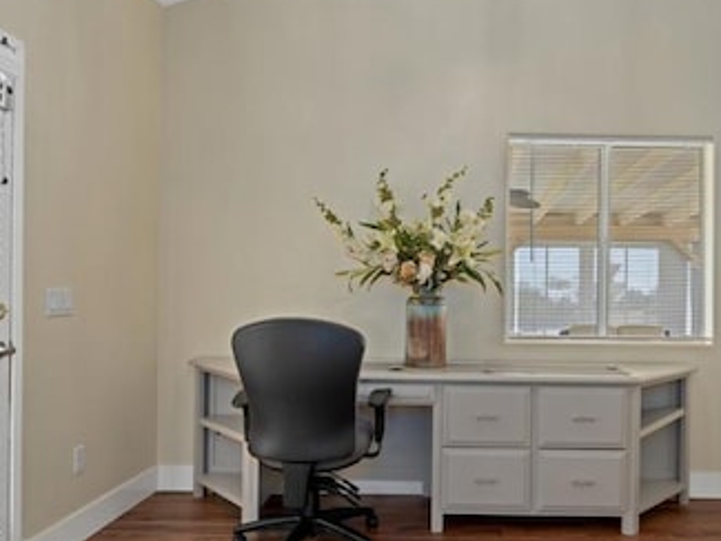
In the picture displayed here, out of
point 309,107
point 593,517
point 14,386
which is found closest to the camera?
point 14,386

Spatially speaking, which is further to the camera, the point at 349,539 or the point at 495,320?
the point at 495,320

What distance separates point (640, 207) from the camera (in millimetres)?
4040

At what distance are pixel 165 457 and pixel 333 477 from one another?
110 cm

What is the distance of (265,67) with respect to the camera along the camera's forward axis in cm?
429

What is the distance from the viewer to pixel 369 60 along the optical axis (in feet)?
13.8

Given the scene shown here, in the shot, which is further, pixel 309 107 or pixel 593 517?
pixel 309 107

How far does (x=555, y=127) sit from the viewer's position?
4083 millimetres

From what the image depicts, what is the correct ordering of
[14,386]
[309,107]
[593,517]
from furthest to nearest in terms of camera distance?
[309,107], [593,517], [14,386]

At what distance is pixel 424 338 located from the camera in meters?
3.80

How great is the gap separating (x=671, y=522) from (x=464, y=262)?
169 centimetres

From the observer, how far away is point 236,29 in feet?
14.2

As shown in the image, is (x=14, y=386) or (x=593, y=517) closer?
(x=14, y=386)

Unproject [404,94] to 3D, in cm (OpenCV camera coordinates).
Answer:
(27, -100, 419)

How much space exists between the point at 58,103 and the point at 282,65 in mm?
1391

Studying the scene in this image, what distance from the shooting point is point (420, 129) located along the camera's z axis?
13.7ft

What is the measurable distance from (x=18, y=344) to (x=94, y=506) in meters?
1.01

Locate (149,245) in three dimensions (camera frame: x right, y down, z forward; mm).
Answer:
(-1144, -135, 4190)

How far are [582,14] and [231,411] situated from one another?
9.92 ft

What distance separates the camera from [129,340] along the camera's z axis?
3930mm

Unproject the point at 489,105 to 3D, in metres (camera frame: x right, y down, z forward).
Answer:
(0.75, -0.94, 4.13)

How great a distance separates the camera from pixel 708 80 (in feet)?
13.1

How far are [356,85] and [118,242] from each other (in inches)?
61.2
